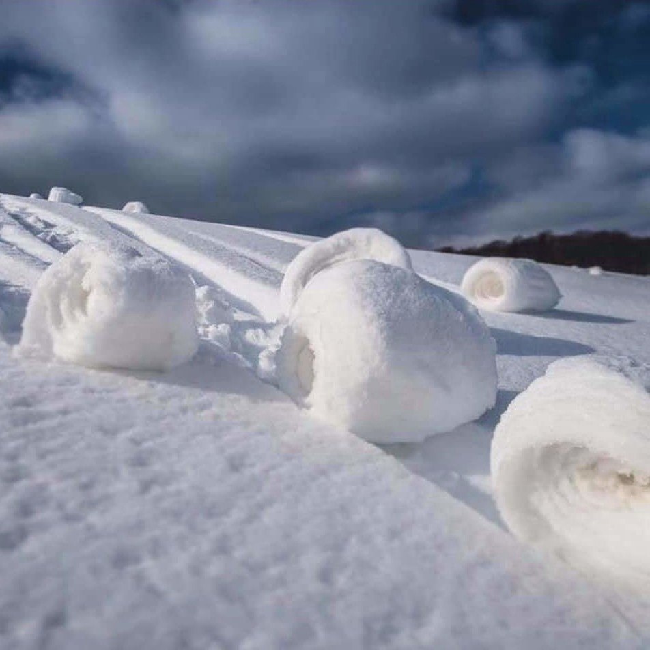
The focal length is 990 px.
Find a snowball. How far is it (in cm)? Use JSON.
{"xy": [386, 354], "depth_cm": 197.6}
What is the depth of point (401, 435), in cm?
201.2
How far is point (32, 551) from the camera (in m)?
1.469
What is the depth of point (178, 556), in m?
1.515
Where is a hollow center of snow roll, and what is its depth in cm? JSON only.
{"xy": [305, 366], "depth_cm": 213.6}
